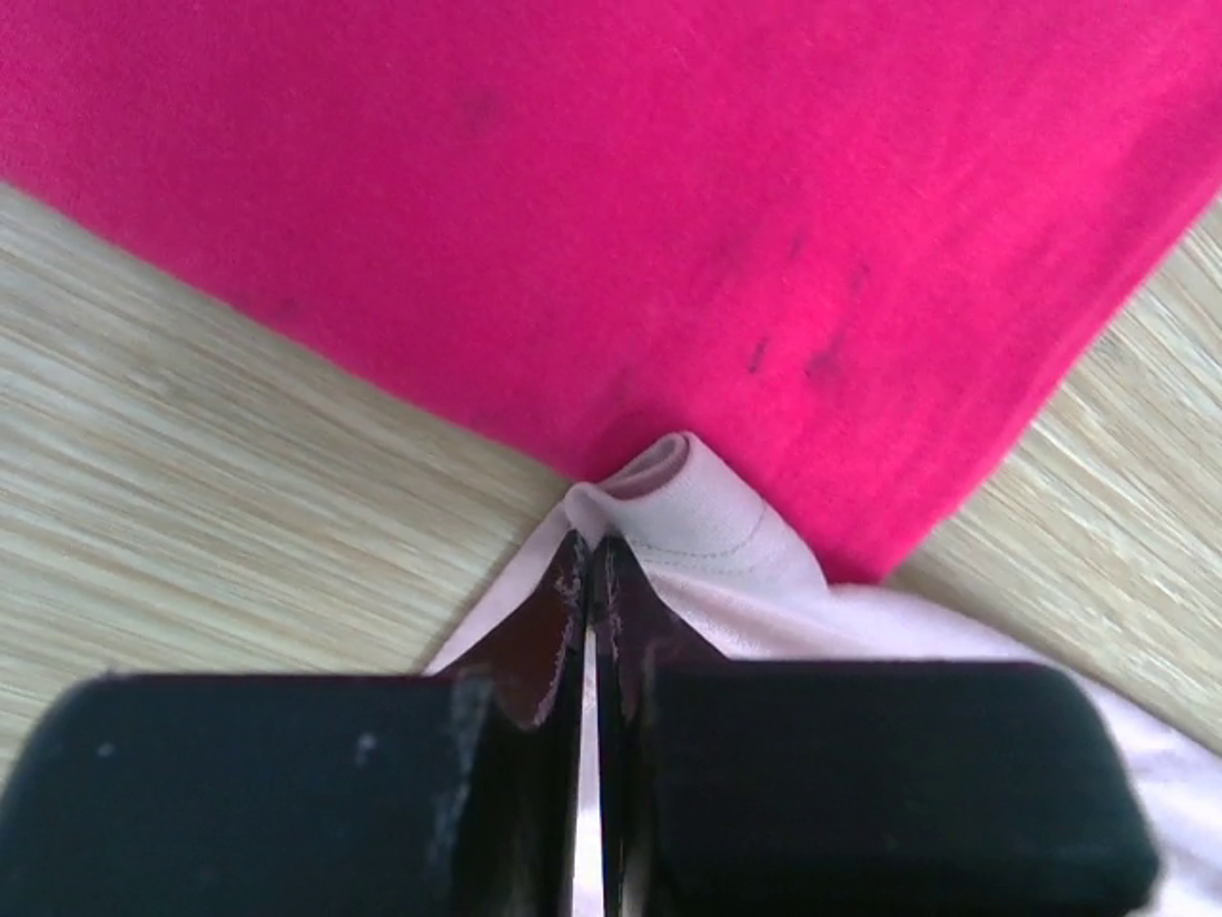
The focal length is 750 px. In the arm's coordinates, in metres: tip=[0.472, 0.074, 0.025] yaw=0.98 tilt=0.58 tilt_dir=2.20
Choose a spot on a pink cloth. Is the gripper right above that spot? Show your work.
Pink cloth: at (728, 564)
Where the gripper would land: (595, 554)
Offset right in the image ≈ 0.025 m
Offset up in the image ≈ 0.000 m
Image right, in the arm's axes = (cos(yaw), sin(yaw)) = (cos(0.98), sin(0.98)) = (0.557, 0.830)
Image up, in the arm's axes = (-sin(yaw), cos(yaw)) = (-0.830, 0.557)
Move = offset right · image right + offset up · image up = 0.025 · (0.557, 0.830) + 0.000 · (-0.830, 0.557) = (0.014, 0.021) m
Goal = tip + move = (0.472, 0.074) + (0.014, 0.021) = (0.486, 0.095) m
Distance to move = √(0.014² + 0.021²) = 0.025 m
Lined up (within 0.02 m)? 0.025 ≥ 0.02, so no
